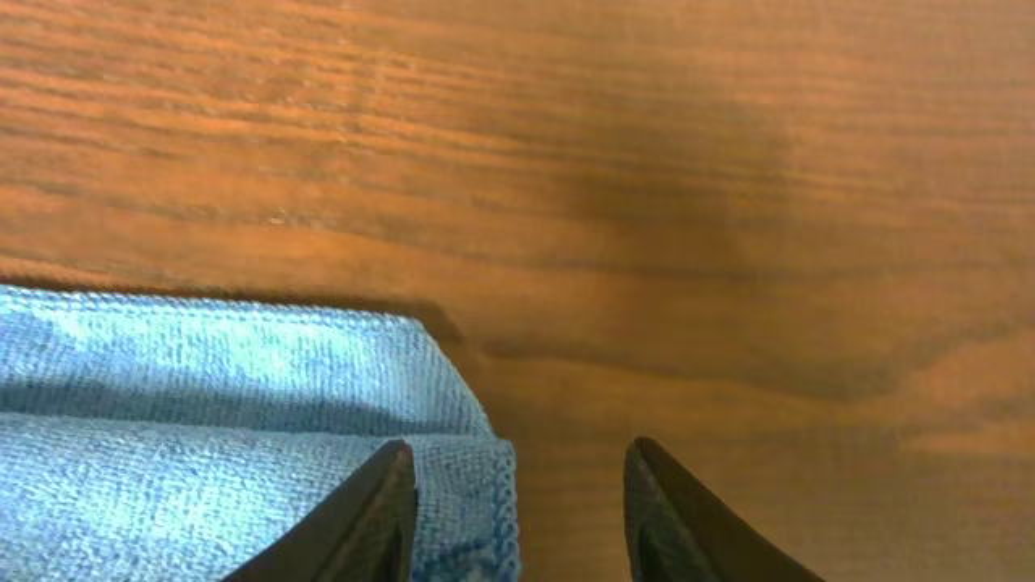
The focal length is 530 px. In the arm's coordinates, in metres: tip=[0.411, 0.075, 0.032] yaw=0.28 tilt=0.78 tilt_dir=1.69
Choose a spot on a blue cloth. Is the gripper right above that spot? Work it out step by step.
Blue cloth: pixel (199, 409)
Spot straight below the gripper: (495, 479)
Gap right in the image ≈ -0.071 m
Gap up in the image ≈ 0.015 m
Image right, in the arm's axes = (cos(yaw), sin(yaw)) = (cos(0.28), sin(0.28)) = (0.961, 0.276)
Image up, in the arm's axes = (-sin(yaw), cos(yaw)) = (-0.276, 0.961)
Move = gap right * image right + gap up * image up = -0.071 * (0.961, 0.276) + 0.015 * (-0.276, 0.961) = (-0.072, -0.005) m
Target = tip + move = (0.411, 0.075) + (-0.072, -0.005) = (0.339, 0.070) m
Distance to move = sqrt((-0.072)^2 + (-0.005)^2) = 0.072 m
Lined up (within 0.02 m)? 0.072 >= 0.02, so no
